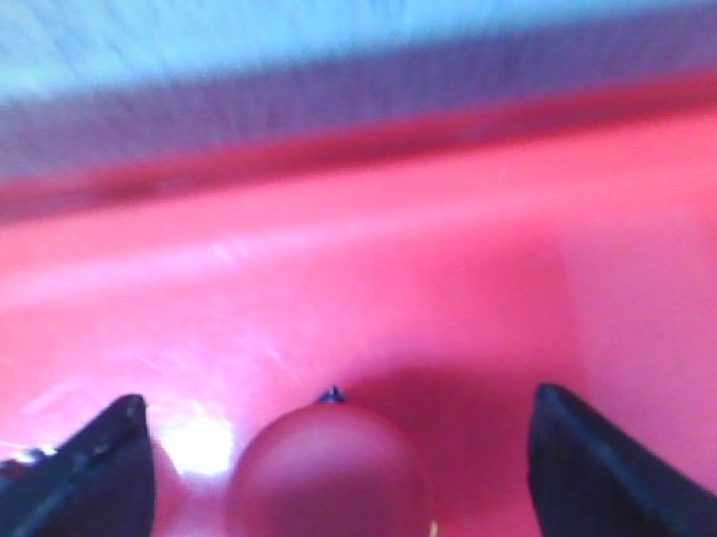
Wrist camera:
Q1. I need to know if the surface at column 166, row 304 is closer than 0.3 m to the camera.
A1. yes

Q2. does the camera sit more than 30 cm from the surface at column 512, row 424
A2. no

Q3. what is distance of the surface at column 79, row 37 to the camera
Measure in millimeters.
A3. ~121 mm

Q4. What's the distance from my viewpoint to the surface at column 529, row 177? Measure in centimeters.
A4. ~21.6 cm

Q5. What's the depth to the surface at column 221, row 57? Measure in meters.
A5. ~0.123 m

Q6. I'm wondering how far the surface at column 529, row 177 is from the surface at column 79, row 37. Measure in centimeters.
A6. ~14.0 cm

